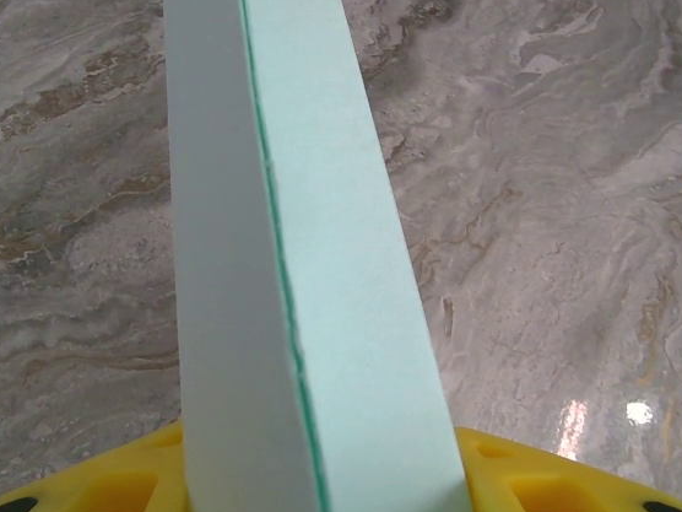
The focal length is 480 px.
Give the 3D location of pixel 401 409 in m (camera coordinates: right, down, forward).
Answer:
(0.009, 0.022, 0.068)

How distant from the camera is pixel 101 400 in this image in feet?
0.785

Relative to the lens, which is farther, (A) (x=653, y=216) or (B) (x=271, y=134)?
(A) (x=653, y=216)

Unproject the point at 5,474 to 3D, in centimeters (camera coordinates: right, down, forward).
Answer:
(-15.9, 10.4, 21.9)

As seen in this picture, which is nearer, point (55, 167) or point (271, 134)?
point (271, 134)

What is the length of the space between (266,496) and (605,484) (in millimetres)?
46

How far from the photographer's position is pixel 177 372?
0.251 metres

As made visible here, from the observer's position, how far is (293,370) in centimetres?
6.4

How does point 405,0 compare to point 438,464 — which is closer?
point 438,464

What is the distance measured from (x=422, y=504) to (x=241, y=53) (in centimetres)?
8.0

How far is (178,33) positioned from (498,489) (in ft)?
0.326

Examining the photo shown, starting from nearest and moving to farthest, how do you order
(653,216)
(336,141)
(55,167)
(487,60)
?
1. (336,141)
2. (55,167)
3. (653,216)
4. (487,60)

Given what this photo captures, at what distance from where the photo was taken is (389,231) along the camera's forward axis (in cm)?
8.4

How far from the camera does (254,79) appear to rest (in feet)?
0.282

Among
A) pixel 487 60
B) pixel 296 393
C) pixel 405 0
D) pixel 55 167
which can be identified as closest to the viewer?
pixel 296 393

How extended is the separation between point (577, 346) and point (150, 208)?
26.7cm

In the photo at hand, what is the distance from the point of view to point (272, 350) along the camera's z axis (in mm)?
66

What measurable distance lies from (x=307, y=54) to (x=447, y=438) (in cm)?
7.5

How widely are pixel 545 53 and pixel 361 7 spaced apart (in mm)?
155

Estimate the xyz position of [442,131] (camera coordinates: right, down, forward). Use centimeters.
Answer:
(7.2, -8.8, 34.6)

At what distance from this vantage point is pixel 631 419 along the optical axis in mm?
260

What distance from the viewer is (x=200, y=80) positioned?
9.0 centimetres

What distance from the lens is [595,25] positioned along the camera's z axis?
42.0 centimetres
